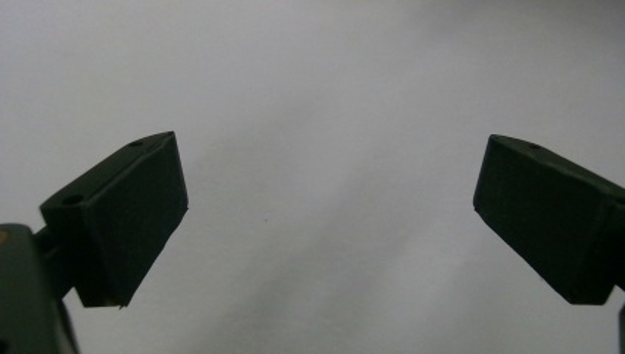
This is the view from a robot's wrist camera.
Query: Say whether the surface at [580, 168] is located less than 50 mm from the camera that shot this. Yes or no?
Result: no
Query: Out of the surface at [401, 81] and the surface at [388, 238], which one is the farther away?
Result: the surface at [401, 81]
Query: Camera-wise, the surface at [320, 247] or the surface at [158, 42], which is closer?
Result: the surface at [320, 247]
Query: What depth does the camera see the surface at [389, 95] at?
Result: approx. 208 mm
